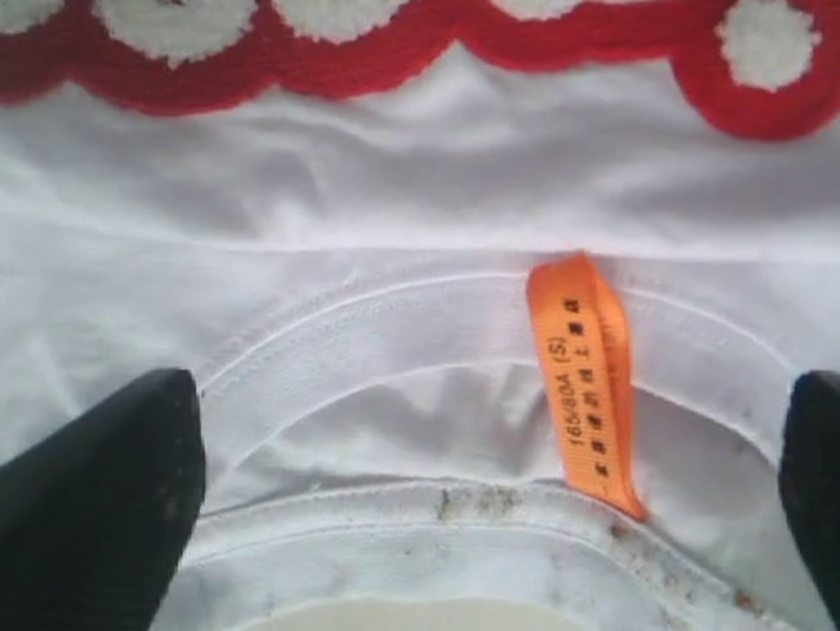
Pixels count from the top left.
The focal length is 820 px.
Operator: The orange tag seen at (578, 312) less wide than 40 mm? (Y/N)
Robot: Y
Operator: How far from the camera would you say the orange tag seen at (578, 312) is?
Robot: 163 mm
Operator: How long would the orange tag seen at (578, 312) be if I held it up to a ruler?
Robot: 53 mm
